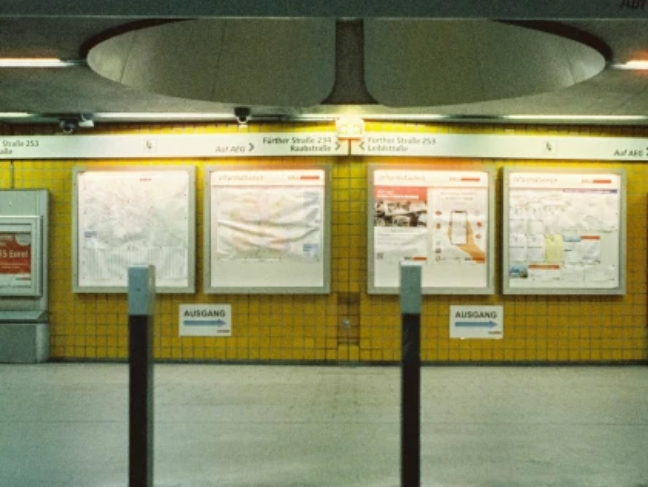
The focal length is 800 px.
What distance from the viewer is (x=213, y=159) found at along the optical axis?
1119cm

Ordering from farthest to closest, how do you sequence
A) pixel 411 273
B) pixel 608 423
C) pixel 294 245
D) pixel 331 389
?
1. pixel 294 245
2. pixel 331 389
3. pixel 608 423
4. pixel 411 273

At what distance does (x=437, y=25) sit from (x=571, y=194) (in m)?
3.39

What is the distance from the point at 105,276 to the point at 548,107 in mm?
6408

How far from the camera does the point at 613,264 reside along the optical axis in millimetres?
11025

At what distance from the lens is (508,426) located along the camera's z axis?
6158 millimetres

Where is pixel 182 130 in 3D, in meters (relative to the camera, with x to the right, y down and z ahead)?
(-1.96, -1.56, 11.23)

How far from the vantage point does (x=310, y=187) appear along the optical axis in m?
11.0

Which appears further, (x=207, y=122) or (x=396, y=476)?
(x=207, y=122)

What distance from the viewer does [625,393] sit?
8020 millimetres

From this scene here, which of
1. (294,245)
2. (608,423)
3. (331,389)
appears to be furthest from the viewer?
(294,245)

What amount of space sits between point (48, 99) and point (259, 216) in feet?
9.99

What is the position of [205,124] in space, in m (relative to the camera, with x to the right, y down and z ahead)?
(-1.63, -1.64, 11.20)

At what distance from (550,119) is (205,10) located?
6.36 metres

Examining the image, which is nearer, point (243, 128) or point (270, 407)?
point (270, 407)

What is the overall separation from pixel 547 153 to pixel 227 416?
636 centimetres

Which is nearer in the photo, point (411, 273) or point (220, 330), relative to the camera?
point (411, 273)

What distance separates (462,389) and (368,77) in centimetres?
394

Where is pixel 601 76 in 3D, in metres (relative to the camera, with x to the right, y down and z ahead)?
(2.96, -1.77, 8.52)

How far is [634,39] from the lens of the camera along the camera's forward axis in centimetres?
729

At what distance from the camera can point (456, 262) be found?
1092 centimetres

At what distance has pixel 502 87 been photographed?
32.2 feet

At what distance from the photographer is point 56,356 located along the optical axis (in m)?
11.4
